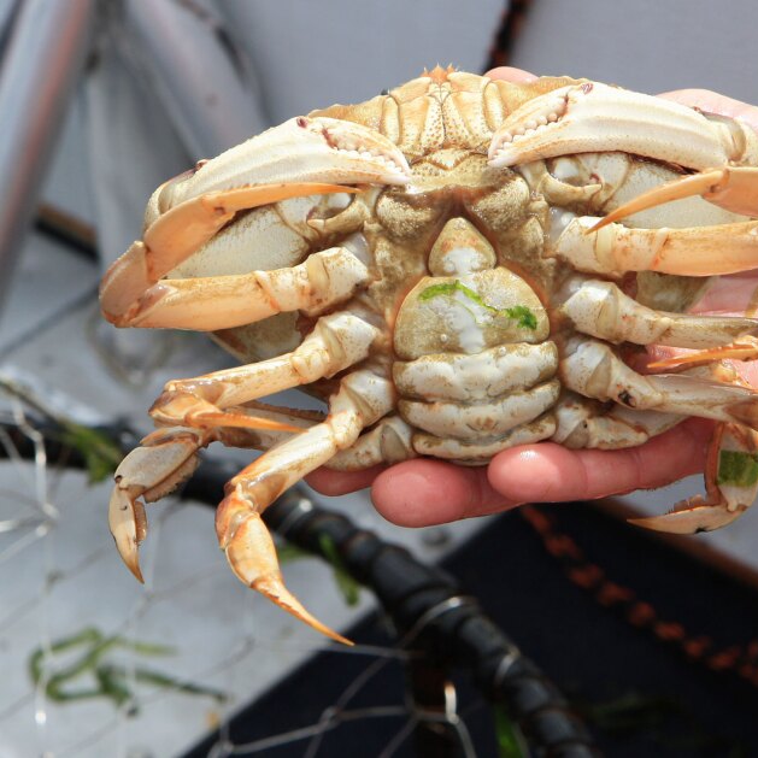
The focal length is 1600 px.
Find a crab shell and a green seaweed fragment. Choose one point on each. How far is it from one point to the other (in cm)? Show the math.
Crab shell: pixel (468, 298), depth ≈ 38.8 cm
Green seaweed fragment: pixel (104, 670), depth ≈ 62.5 cm
Gap across the image ≈ 20.1 cm
Depth gap = 62.5 - 38.8 = 23.7 cm
Distance = √(gap across the image² + depth gap²) = √(20.1² + 23.7²) = 31.1 cm
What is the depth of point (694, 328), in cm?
39.6
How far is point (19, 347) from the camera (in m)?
0.830
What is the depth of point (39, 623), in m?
0.655
